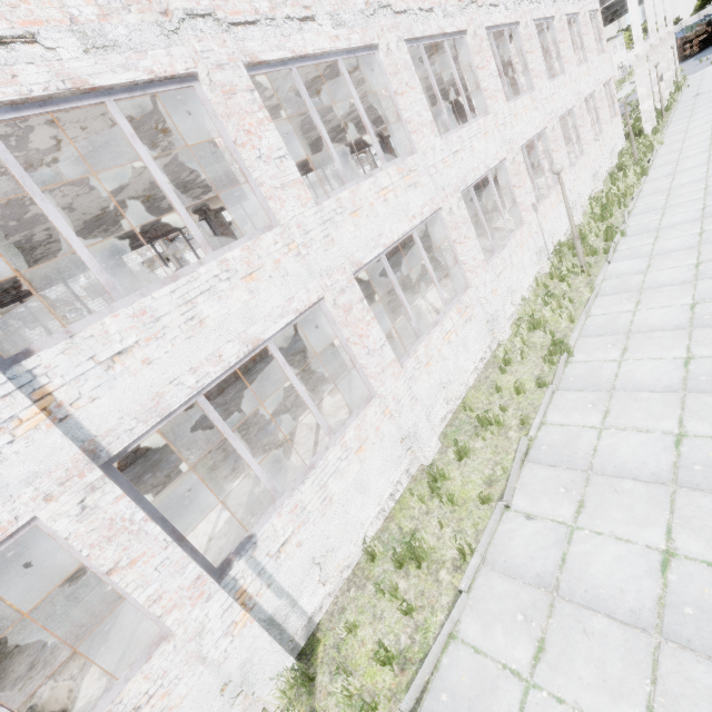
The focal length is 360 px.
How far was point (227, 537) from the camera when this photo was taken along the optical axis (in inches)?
259

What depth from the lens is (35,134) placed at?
4.81 metres

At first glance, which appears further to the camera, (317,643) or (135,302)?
(317,643)

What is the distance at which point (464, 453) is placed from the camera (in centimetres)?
702

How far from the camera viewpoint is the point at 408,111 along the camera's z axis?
7.86 m

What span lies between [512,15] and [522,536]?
1595 centimetres

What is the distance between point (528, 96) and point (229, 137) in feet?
40.6

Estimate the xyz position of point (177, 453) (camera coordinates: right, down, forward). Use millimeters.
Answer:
(-5784, 3153, 11531)

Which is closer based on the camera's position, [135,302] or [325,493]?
[135,302]

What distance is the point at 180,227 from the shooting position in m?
14.5

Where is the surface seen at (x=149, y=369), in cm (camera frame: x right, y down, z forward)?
(-248, 17, 428)

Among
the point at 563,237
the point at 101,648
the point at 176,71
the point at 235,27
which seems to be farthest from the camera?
the point at 563,237

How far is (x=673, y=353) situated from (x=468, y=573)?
18.8ft

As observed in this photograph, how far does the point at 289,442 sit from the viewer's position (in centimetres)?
853

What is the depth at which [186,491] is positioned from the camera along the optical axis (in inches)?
353

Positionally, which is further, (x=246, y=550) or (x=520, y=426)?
(x=520, y=426)

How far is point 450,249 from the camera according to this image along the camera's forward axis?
923cm

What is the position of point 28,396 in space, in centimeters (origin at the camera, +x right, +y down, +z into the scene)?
(-328, 41, 356)

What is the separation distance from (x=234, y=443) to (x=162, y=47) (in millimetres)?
5279

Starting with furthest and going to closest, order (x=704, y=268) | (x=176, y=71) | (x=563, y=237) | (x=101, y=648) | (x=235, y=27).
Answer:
(x=563, y=237) > (x=704, y=268) > (x=101, y=648) > (x=235, y=27) > (x=176, y=71)

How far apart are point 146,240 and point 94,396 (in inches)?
469

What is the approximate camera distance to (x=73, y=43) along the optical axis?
3961 millimetres

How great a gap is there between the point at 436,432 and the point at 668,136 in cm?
2419
